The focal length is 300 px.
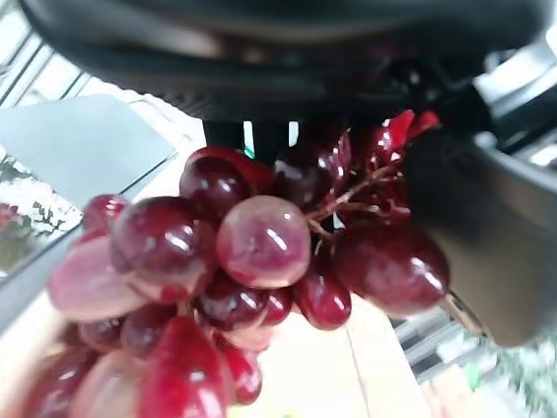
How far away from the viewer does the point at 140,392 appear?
0.211 ft

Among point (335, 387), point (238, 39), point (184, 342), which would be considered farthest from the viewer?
point (335, 387)

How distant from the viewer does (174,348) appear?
0.220 feet

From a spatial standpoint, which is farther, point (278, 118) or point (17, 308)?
point (17, 308)

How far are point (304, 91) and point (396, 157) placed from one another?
0.047m

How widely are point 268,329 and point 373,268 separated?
1.53 inches

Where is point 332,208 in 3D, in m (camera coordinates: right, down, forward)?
(0.016, 0.000, 0.085)

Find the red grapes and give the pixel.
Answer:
(243, 264)

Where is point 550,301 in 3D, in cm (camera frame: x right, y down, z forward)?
(6.1, 2.1, 6.5)

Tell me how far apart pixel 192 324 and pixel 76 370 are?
54 mm

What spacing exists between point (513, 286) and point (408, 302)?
2.4 cm

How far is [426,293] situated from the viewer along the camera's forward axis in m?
0.066

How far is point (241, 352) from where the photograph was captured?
92mm

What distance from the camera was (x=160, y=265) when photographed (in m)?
0.062

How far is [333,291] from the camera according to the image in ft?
0.255

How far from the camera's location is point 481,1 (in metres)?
0.042

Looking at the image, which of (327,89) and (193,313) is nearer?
(327,89)

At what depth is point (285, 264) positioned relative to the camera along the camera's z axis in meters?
0.065
